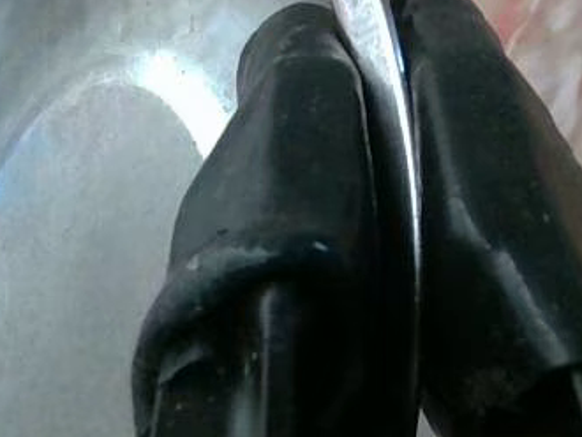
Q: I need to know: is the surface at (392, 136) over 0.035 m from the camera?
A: Yep
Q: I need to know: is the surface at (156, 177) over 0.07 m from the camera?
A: Yep
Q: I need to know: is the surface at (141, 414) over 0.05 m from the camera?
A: Yep
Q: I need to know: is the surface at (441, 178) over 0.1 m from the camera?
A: Nope
